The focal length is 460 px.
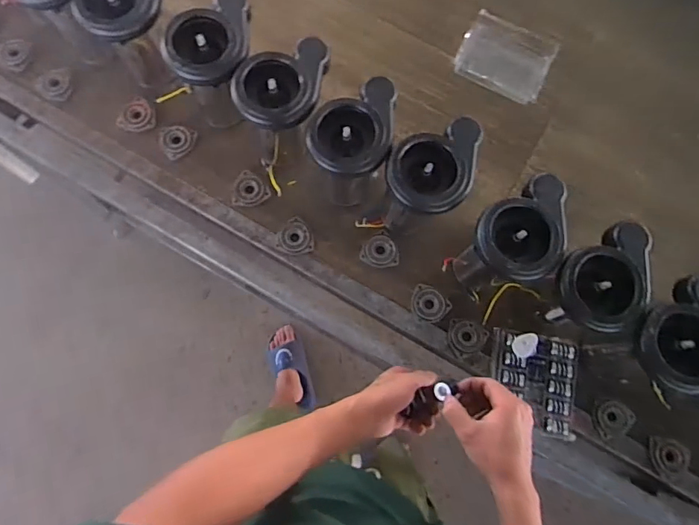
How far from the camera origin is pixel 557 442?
761 millimetres

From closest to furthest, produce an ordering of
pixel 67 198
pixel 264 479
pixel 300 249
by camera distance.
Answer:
1. pixel 264 479
2. pixel 300 249
3. pixel 67 198

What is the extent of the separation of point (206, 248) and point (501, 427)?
553mm

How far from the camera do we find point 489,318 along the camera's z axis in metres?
0.81

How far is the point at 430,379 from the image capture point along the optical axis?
621 millimetres

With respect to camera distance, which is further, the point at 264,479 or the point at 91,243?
the point at 91,243

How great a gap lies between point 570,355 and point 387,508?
413 mm

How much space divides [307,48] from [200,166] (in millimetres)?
308

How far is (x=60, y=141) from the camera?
0.85 meters

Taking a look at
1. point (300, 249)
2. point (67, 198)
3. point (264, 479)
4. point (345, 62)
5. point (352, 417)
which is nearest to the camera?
point (264, 479)

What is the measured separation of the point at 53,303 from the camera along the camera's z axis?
158.5 cm

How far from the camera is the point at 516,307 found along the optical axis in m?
0.81

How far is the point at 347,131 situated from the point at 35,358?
153.0cm

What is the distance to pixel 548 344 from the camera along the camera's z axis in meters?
0.78

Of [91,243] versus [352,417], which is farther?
[91,243]

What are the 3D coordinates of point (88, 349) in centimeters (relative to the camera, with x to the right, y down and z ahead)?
(-92.0, 30.6, 160.2)

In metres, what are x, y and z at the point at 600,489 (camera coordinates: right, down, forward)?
(0.414, 0.375, 0.752)

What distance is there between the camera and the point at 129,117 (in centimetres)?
84.8

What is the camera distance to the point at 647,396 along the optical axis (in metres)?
0.84

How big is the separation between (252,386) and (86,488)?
0.65m

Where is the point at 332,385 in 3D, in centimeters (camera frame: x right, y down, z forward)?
(-5.8, 42.9, 158.4)

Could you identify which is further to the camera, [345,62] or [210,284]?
[210,284]

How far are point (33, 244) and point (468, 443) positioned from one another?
1.60 m
